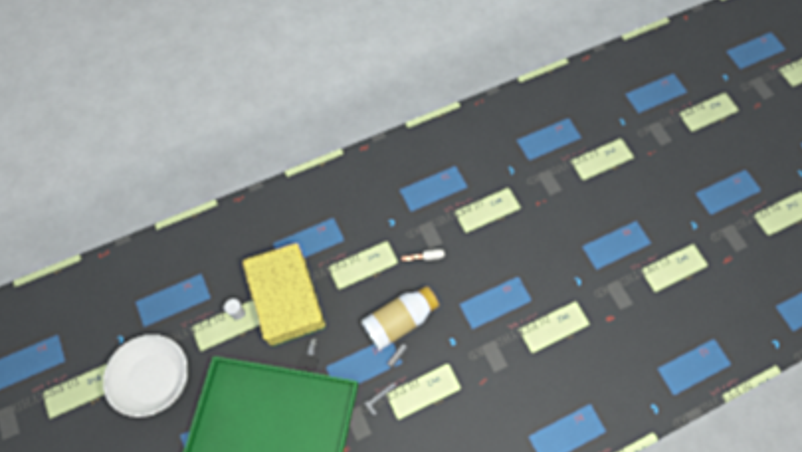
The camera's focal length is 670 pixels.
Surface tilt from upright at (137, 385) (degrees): 88
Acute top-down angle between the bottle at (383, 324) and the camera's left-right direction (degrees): 32
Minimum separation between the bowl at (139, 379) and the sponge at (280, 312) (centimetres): 9.8
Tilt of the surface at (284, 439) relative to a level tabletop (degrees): 0
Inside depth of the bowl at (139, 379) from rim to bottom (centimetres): 2.1
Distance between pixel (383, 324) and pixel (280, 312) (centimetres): 13.0
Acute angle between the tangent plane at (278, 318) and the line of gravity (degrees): 90
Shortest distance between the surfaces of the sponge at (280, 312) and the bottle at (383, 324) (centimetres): 4.9
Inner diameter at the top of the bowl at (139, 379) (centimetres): 9.4
